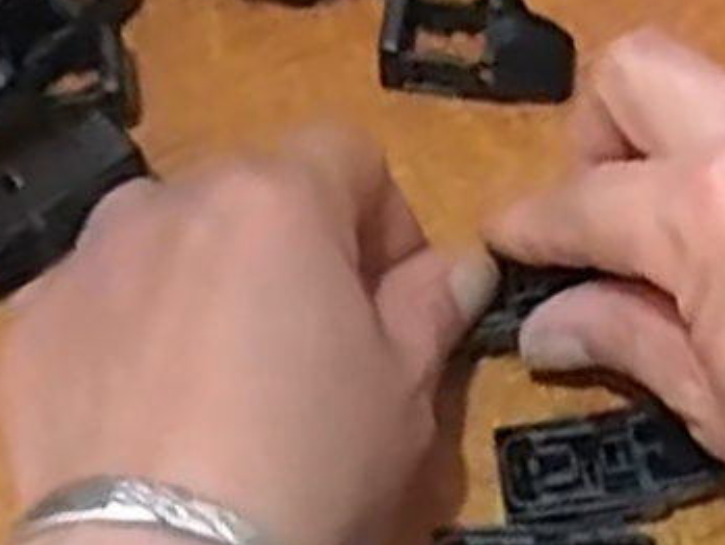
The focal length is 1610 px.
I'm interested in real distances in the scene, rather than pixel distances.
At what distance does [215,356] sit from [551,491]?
9.5 centimetres

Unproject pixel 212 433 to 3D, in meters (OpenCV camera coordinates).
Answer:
(-0.026, 0.028, 0.286)

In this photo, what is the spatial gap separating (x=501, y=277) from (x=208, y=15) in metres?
0.12

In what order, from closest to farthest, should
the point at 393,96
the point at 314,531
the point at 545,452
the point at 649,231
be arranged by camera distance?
the point at 314,531, the point at 649,231, the point at 545,452, the point at 393,96

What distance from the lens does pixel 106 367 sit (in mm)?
305

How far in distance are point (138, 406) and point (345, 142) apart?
0.259 feet

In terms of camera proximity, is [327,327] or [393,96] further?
[393,96]

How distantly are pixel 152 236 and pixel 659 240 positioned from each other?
0.10 m

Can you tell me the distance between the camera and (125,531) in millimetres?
276

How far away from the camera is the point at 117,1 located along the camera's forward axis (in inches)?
17.03

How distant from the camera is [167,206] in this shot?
1.068 ft

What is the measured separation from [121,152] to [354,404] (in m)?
0.12

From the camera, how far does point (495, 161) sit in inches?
16.11

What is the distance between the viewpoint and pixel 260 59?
0.43 metres

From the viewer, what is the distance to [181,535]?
10.77 inches

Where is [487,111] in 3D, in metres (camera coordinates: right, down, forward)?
(0.032, -0.041, 0.415)

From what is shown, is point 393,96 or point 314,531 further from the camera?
point 393,96

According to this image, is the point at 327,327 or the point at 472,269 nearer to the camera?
the point at 327,327

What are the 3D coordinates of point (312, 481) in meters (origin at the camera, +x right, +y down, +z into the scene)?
(-0.009, 0.037, 0.288)

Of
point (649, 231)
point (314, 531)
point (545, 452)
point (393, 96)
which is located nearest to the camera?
point (314, 531)

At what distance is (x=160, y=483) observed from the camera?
0.920ft

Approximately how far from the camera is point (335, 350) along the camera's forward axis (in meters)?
0.30

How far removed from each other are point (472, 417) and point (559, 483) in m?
0.03
